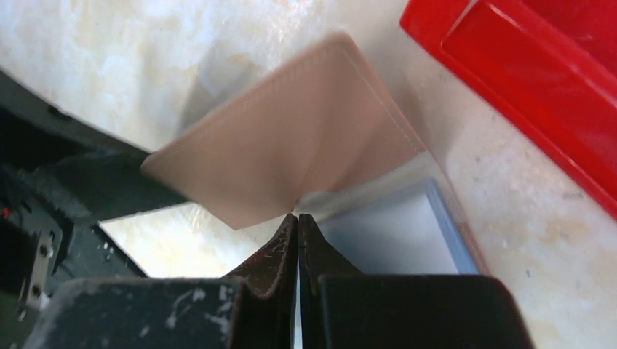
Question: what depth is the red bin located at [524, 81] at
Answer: 0.082 m

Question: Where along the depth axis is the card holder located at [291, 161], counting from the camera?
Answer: 0.129 m

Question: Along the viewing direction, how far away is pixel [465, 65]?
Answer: 0.090 m

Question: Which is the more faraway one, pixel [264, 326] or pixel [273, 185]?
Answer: pixel [273, 185]

